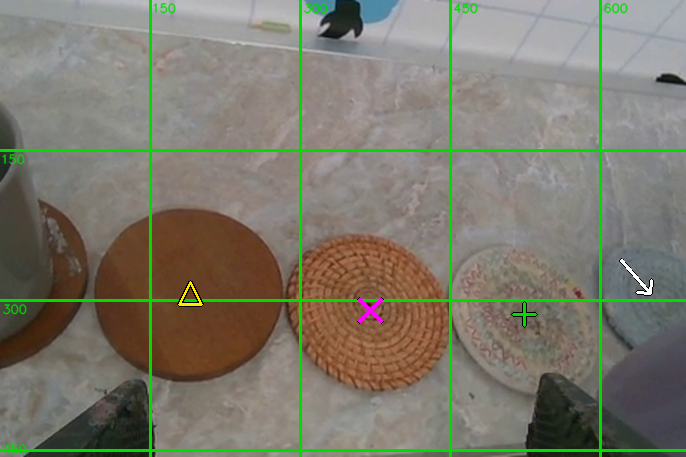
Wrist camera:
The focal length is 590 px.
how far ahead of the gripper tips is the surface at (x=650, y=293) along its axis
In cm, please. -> 29.0 centimetres.
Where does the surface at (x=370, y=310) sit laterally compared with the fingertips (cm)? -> 2.1 centimetres right.
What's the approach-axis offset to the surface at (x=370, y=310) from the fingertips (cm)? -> 23.3 centimetres.
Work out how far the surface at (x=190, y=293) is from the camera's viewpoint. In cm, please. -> 34.6 centimetres.
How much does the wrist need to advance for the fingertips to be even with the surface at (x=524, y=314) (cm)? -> 25.1 centimetres.
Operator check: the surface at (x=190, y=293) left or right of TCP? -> Left.
